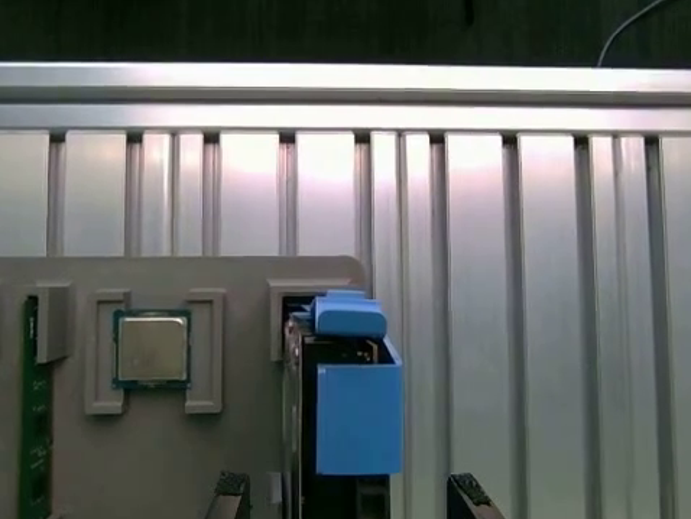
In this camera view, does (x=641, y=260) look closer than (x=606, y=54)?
Yes

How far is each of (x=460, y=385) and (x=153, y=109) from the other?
210 millimetres

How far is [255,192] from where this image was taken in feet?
0.943

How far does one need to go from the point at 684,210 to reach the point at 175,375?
0.277m

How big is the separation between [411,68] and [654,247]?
16.2cm

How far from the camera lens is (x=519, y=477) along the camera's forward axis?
30.0 centimetres

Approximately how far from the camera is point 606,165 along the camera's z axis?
311 millimetres

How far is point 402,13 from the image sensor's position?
3.737ft

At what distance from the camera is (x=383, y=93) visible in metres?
0.297

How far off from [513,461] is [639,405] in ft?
0.238

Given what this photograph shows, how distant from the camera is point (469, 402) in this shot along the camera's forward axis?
0.973 ft

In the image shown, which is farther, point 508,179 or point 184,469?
point 508,179

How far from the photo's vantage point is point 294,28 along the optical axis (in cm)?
111.3

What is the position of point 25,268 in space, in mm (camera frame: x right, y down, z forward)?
(-155, 4, 267)

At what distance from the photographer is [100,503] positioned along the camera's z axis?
266mm

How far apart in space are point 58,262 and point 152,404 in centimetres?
8.2

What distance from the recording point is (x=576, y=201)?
31.0 centimetres

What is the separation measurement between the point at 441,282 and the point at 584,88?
129 mm

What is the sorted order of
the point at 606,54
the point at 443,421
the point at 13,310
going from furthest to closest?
the point at 606,54 > the point at 443,421 > the point at 13,310

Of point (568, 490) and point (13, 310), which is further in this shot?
point (568, 490)

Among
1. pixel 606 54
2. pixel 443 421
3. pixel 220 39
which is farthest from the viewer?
pixel 606 54

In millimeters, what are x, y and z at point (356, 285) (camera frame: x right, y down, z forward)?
(5, 13, 284)

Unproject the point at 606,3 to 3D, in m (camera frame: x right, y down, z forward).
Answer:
(0.538, -0.529, 1.191)
